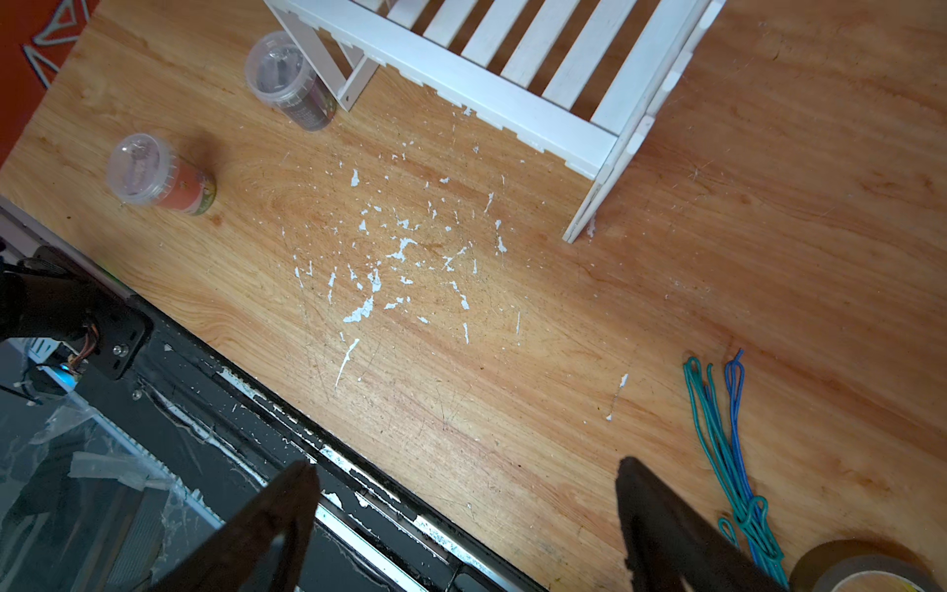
* **the container near <284, 83> range from camera:** 329 mm.
* **wrist image vertical delta from the gripper's centerline to the container near <284, 83>:** 111 mm up.
* **finger alignment to the tape roll near <836, 562>:** 277 mm right and 192 mm down.
* **left or right from the gripper to the container near <284, 83>:** Left.
* **fingertip approach offset of the tape roll near <836, 562>:** 76 mm.
